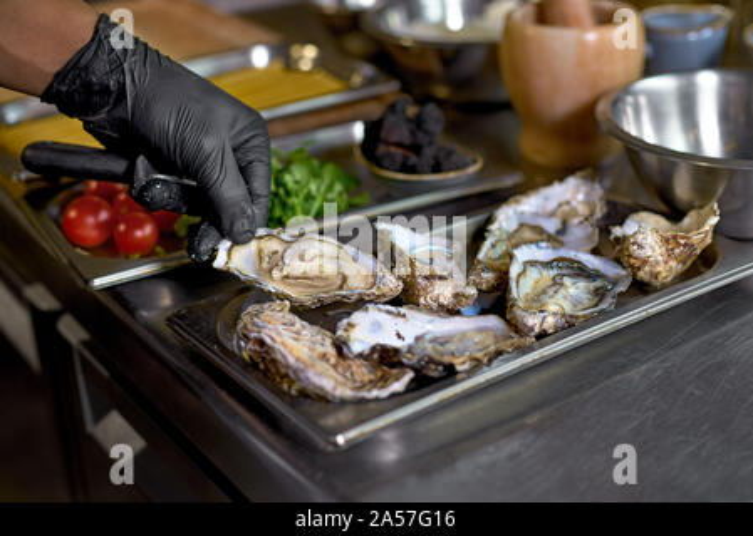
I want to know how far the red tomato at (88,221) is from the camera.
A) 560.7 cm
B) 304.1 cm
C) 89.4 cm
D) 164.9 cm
C) 89.4 cm
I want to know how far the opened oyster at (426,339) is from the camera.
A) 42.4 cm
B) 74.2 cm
B) 74.2 cm
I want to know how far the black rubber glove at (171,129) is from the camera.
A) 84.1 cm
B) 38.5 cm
A) 84.1 cm
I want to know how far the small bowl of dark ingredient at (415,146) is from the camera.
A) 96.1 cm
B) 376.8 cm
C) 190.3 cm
A) 96.1 cm
